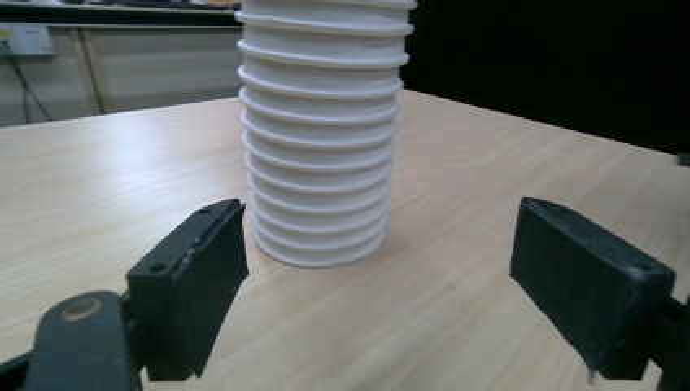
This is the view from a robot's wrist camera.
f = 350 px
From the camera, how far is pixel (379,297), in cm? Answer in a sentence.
By my estimate, pixel (379,297) is 18.5 cm from the camera.

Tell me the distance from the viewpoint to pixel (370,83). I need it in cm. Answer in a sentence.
Looking through the camera, pixel (370,83) is about 16.4 cm away.

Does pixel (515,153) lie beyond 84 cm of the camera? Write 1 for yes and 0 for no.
0

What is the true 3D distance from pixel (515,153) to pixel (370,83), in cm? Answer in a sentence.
The 3D distance between pixel (515,153) and pixel (370,83) comes to 27.4 cm.

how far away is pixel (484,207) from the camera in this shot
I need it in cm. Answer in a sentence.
Seen from the camera, pixel (484,207) lies at a depth of 27.4 cm.

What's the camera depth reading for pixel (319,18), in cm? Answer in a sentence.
Along the camera's viewing axis, pixel (319,18) is 14.4 cm out.

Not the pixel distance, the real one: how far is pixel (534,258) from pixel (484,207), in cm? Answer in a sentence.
The distance from pixel (534,258) to pixel (484,207) is 19.4 cm.

